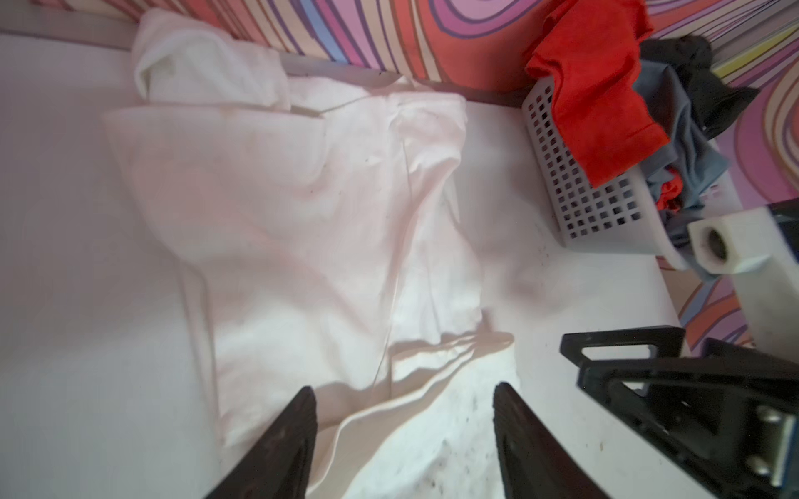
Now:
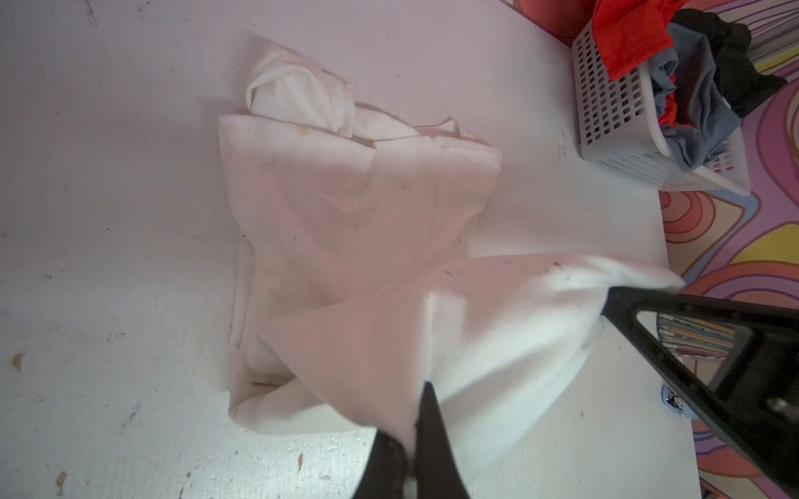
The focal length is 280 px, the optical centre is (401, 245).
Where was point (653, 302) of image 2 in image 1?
moved
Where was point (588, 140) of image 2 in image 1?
[571, 233]
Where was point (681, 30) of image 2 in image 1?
[642, 64]
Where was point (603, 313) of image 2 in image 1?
moved
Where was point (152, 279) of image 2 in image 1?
out of view
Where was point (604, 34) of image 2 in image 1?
[572, 128]
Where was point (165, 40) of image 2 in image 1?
out of view
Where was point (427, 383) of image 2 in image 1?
moved
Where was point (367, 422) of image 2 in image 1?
moved
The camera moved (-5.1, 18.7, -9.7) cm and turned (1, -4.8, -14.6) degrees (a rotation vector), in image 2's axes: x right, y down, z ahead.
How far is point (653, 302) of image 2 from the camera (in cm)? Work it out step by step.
Match in image 1: it moved, so can't triangulate
Depth by eye ≈ 15.0 cm
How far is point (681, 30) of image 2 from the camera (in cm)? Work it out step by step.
Match in image 1: (642, 64)
Lens distortion: small, but non-square pixels can throw off triangulation
Depth by eye ≈ 42.6 cm
